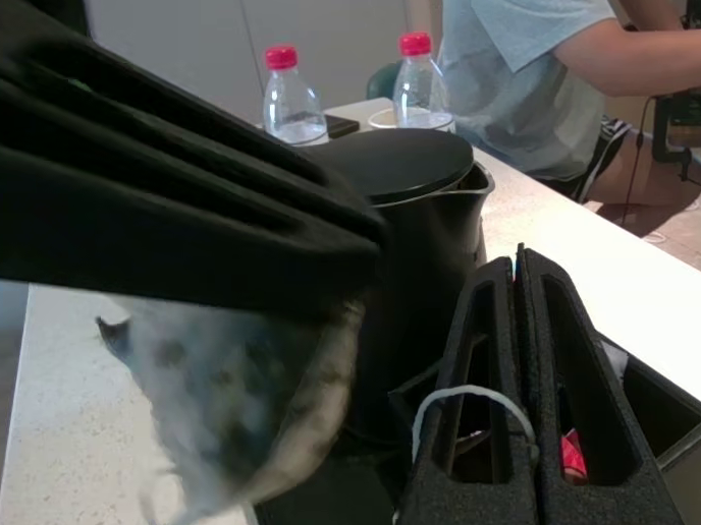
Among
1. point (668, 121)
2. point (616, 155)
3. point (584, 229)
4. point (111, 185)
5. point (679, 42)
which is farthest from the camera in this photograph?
point (616, 155)

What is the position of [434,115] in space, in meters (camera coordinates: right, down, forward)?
(0.092, -0.157, 0.710)

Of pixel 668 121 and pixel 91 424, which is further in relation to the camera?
pixel 668 121

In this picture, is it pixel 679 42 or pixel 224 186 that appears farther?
pixel 679 42

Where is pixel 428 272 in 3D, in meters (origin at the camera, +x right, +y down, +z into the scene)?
(0.048, 0.006, 0.396)

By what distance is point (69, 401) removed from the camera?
23.52 inches

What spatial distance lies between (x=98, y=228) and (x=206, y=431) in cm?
3.4

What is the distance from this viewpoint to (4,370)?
2.375 meters

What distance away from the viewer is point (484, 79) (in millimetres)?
1195

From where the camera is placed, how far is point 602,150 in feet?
4.461

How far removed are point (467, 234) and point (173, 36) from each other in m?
1.856

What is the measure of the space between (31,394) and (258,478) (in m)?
0.590

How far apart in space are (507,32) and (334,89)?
1.238 m

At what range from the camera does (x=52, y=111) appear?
0.090 m

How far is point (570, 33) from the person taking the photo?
98.5 cm

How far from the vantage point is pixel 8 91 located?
89mm

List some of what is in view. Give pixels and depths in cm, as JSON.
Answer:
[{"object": "matte black kettle", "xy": [409, 238], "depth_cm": 38.5}, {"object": "greyish tea bag", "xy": [234, 411], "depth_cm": 9.8}]

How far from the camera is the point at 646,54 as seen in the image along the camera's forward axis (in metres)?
0.917
